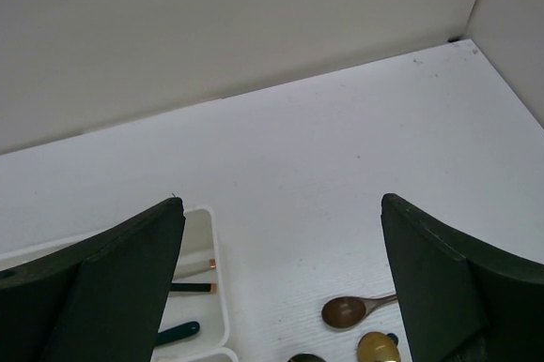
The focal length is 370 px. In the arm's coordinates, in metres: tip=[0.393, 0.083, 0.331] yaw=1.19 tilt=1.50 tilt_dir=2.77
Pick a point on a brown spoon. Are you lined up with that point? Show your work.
Brown spoon: pixel (344, 312)
Spot straight below the gripper: (320, 340)
Error right in the picture ~ 0.028 m
Error up in the picture ~ 0.024 m
Picture right, in the arm's axes = (cos(yaw), sin(yaw)) = (cos(1.19), sin(1.19)) = (0.372, 0.928)
Picture up, in the arm's axes = (-sin(yaw), cos(yaw)) = (-0.928, 0.372)
Move = error right * picture right + error up * picture up = 0.028 * (0.372, 0.928) + 0.024 * (-0.928, 0.372) = (-0.012, 0.035) m
Goal = tip + move = (0.393, 0.083) + (-0.012, 0.035) = (0.381, 0.118) m
Distance to move = sqrt((-0.012)**2 + 0.035**2) = 0.037 m
Lined up (within 0.02 m)? 0.037 >= 0.02, so no
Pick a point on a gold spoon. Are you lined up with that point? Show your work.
Gold spoon: pixel (380, 358)
Spot straight below the gripper: (320, 340)
Error right in the picture ~ 0.060 m
Error up in the picture ~ -0.020 m
Picture right, in the arm's axes = (cos(yaw), sin(yaw)) = (cos(1.19), sin(1.19)) = (0.372, 0.928)
Picture up, in the arm's axes = (-sin(yaw), cos(yaw)) = (-0.928, 0.372)
Move = error right * picture right + error up * picture up = 0.060 * (0.372, 0.928) + (-0.020) * (-0.928, 0.372) = (0.041, 0.048) m
Goal = tip + move = (0.393, 0.083) + (0.041, 0.048) = (0.434, 0.131) m
Distance to move = sqrt(0.041**2 + 0.048**2) = 0.063 m
Lined up (within 0.02 m)? 0.063 >= 0.02, so no
